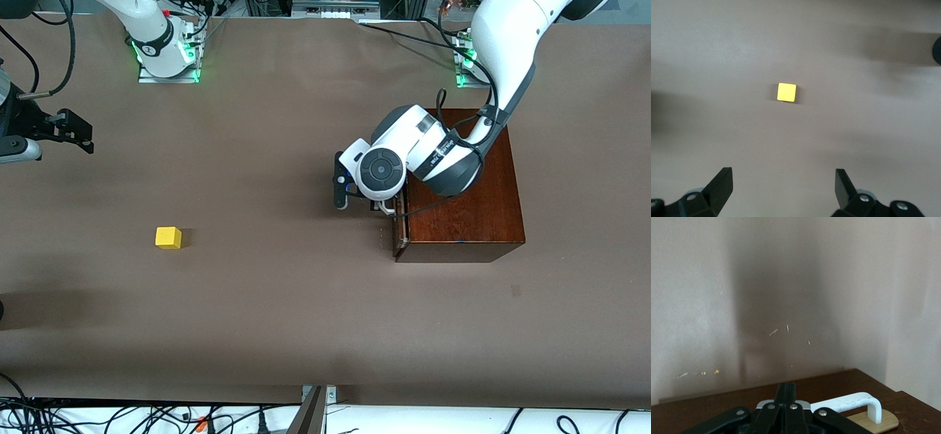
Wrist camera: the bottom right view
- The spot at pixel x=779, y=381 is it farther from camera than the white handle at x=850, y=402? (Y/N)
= Y
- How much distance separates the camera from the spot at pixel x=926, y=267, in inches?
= 14.3
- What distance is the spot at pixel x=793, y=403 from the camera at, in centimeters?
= 12.2
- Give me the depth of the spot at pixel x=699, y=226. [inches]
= 9.0
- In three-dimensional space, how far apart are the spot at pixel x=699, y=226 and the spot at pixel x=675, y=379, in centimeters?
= 21.3
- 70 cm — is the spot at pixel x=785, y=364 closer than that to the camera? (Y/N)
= Y
